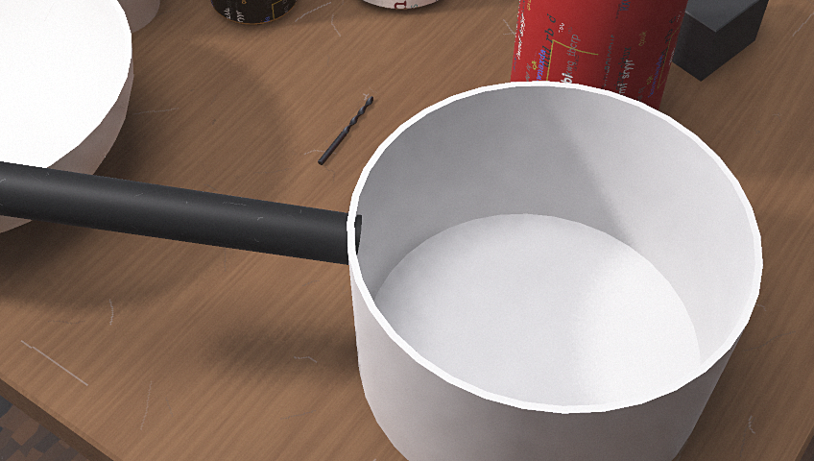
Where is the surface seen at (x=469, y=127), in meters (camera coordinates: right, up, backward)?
(0.029, 0.048, -0.538)

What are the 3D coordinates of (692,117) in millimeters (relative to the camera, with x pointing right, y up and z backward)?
(159, 63, -645)

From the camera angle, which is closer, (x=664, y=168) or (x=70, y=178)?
(x=70, y=178)

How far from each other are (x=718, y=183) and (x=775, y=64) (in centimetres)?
20.0

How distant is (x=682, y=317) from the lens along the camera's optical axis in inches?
22.03

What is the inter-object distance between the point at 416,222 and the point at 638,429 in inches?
6.58

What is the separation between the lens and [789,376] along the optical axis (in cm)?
54.5

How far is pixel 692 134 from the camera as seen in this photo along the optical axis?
50.9cm

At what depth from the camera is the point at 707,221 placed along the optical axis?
52.0 cm

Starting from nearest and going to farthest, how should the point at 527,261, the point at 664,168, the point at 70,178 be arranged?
the point at 70,178
the point at 664,168
the point at 527,261

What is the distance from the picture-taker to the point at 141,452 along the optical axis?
1.697 ft

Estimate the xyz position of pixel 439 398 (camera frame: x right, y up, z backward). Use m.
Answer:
(0.012, -0.065, -0.447)

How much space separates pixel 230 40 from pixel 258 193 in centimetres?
11.7

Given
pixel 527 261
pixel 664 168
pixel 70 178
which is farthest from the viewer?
pixel 527 261

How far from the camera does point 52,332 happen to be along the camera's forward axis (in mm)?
555

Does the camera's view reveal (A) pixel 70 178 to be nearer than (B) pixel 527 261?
Yes

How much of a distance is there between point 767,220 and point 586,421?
222 mm

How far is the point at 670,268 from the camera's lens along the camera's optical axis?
1.856 feet

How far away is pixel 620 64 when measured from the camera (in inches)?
21.61

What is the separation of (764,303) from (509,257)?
127mm

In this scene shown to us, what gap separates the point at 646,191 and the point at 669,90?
0.417 ft

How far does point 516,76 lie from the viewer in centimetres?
59.7

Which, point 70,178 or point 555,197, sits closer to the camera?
point 70,178
